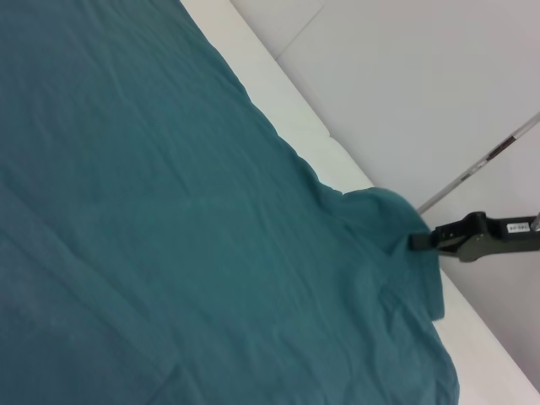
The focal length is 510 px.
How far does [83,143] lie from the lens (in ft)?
1.093

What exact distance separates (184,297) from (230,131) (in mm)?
265

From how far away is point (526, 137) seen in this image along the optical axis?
2.437 ft

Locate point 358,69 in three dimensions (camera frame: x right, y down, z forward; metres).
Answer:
(0.156, -0.227, 0.858)

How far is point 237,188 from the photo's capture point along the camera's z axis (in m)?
0.452

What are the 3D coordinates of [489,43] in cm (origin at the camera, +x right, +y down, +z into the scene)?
(32.7, -23.7, 75.5)

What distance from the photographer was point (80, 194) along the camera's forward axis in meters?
0.297

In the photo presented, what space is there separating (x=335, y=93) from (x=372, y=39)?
0.340 ft

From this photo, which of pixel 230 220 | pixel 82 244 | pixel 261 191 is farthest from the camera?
pixel 261 191

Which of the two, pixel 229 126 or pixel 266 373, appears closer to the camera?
pixel 266 373

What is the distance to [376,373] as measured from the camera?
403 mm

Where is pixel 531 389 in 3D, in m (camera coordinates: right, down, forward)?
(0.357, 0.246, 0.694)

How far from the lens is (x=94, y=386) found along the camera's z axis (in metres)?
0.219

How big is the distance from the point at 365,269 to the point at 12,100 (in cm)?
34.7

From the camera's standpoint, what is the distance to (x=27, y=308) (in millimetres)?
221

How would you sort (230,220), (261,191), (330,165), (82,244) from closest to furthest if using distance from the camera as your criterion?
(82,244) → (230,220) → (261,191) → (330,165)

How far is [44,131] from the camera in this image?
1.025ft

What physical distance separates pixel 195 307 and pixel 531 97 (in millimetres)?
639

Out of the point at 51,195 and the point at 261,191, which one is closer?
the point at 51,195

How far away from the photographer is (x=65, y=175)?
298 mm

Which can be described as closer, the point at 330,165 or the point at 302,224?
the point at 302,224

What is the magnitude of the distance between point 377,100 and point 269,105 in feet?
0.726

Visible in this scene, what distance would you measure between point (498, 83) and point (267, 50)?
402 millimetres
